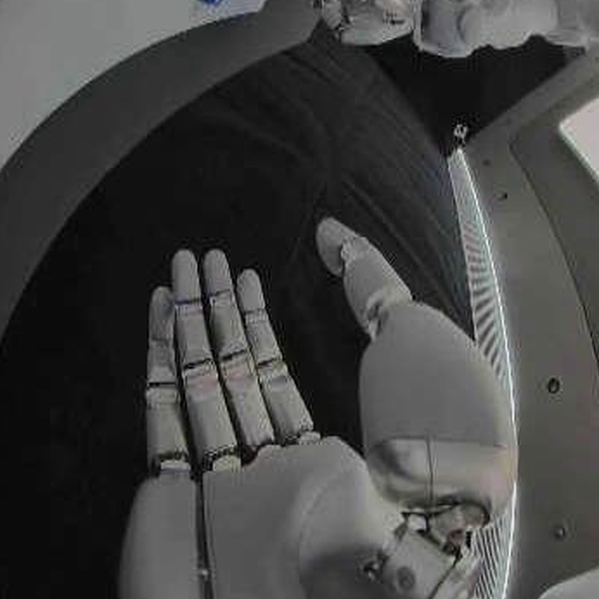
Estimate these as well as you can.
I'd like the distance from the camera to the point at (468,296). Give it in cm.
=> 136.4 cm from the camera.
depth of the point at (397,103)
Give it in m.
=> The camera is 1.844 m from the point at (397,103).
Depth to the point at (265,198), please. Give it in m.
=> Approximately 0.680 m.
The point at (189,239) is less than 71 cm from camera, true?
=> yes
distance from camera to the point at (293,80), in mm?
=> Around 993 mm.
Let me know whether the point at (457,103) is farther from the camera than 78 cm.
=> yes
